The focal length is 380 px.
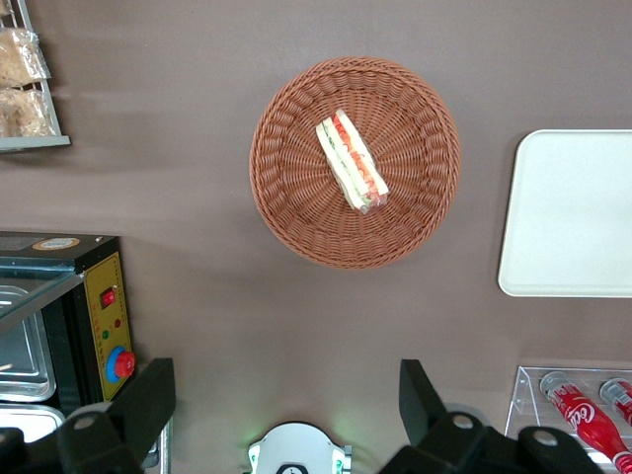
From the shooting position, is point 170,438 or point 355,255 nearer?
point 355,255

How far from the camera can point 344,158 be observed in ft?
1.62

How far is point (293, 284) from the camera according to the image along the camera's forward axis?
65.0 centimetres

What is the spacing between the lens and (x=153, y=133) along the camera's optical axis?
1.913 feet

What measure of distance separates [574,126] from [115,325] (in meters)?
0.77

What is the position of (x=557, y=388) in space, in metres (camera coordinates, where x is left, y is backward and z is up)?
(-0.414, -0.661, -0.254)

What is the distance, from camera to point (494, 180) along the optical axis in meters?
0.58

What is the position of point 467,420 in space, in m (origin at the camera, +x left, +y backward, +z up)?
(-0.040, -0.103, -0.048)

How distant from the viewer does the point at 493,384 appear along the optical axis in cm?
69.4

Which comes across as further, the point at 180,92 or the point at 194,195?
the point at 194,195

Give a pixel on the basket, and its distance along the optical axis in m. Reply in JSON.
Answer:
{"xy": [287, 208], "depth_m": 0.591}

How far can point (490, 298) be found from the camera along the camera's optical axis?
2.110 feet

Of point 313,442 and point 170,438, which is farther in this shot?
point 170,438

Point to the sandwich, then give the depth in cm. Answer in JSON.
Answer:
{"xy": [353, 162], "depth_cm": 48.6}

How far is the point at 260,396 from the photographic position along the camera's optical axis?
2.368 ft

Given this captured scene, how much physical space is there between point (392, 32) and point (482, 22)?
0.12 meters

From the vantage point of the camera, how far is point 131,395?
11.8 centimetres

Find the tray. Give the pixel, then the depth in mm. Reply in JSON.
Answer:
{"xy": [573, 212], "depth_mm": 592}

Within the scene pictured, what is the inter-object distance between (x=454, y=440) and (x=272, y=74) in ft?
1.81

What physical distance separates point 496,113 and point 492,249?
0.21m

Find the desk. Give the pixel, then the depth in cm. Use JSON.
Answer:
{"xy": [197, 59], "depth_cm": 55.0}
